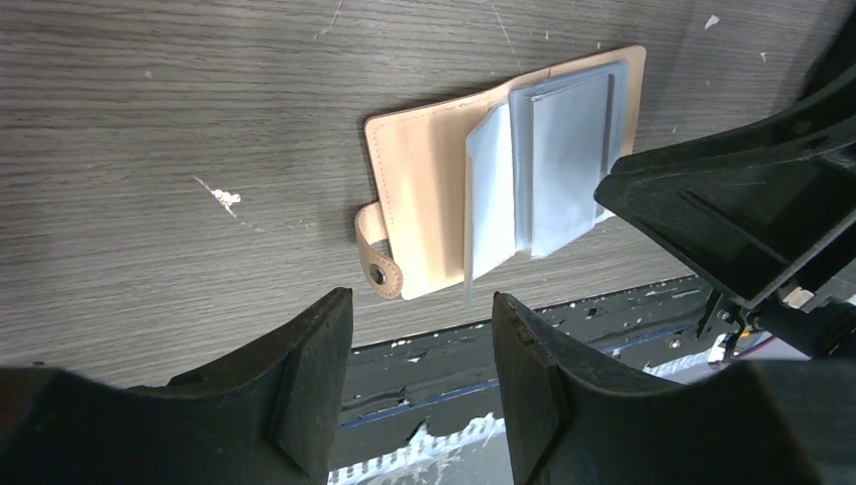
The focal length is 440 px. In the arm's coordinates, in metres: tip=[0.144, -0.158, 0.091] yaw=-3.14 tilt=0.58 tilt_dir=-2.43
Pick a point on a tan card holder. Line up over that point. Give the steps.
Tan card holder: pixel (414, 136)
Going straight down, the gripper lands at: (352, 213)
Offset right in the picture ~ 0.031 m
Offset up in the picture ~ 0.034 m
Picture right, in the arm's axes = (cos(yaw), sin(yaw)) = (cos(-3.14), sin(-3.14)) = (-1.000, -0.002)
Picture up, in the arm's axes = (-sin(yaw), cos(yaw)) = (0.002, -1.000)
Move = offset right * picture right + offset up * picture up = 0.031 * (-1.000, -0.002) + 0.034 * (0.002, -1.000) = (-0.031, -0.034) m
Goal = tip + move = (0.144, -0.158) + (-0.031, -0.034) = (0.113, -0.192) m
Distance to move = sqrt((-0.031)**2 + (-0.034)**2) = 0.046 m
Lined up to begin with (within 0.02 m)? 0.046 >= 0.02, so no
